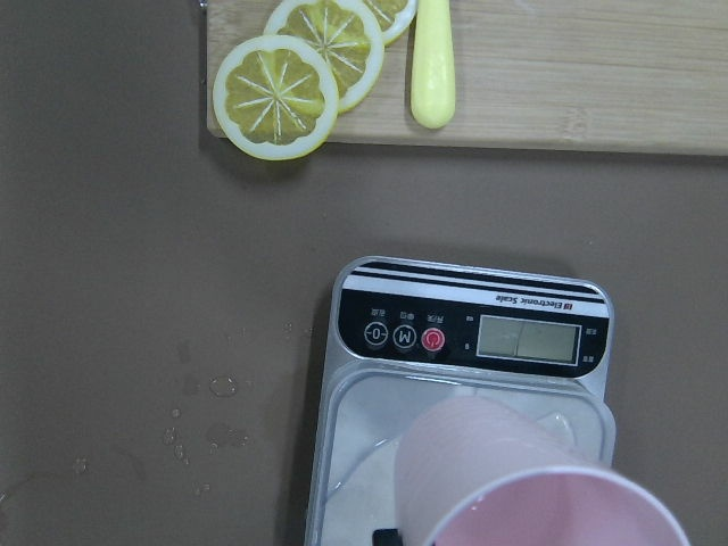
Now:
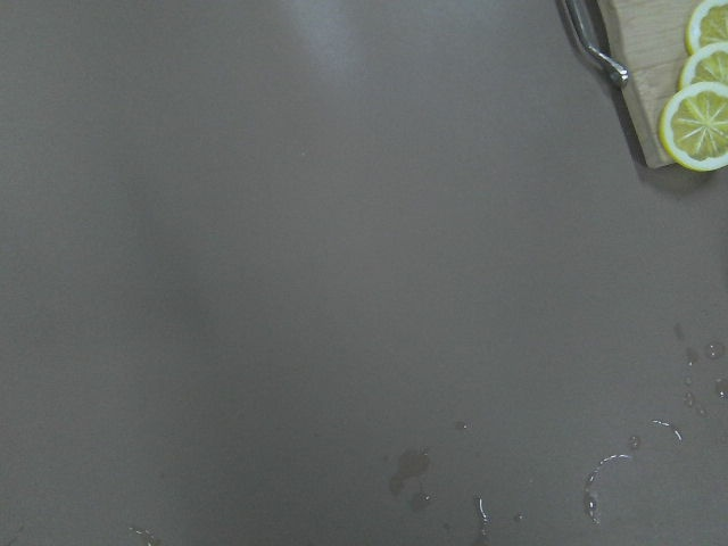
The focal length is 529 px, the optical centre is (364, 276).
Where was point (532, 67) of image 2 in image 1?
out of view
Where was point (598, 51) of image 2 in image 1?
out of view
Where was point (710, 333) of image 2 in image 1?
[225, 365]
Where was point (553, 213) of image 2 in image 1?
[65, 154]
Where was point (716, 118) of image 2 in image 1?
[291, 92]
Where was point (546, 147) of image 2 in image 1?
[85, 65]
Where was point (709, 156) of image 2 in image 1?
[268, 140]
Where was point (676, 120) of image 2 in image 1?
[236, 77]
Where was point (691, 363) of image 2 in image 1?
[187, 393]
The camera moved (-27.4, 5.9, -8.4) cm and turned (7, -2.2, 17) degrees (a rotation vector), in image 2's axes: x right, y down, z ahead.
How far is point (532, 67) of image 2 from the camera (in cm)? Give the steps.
In image 1: out of view, so can't triangulate
Depth by eye ≈ 36.7 cm
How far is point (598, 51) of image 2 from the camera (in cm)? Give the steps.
In image 1: out of view, so can't triangulate
Depth by eye ≈ 36.0 cm
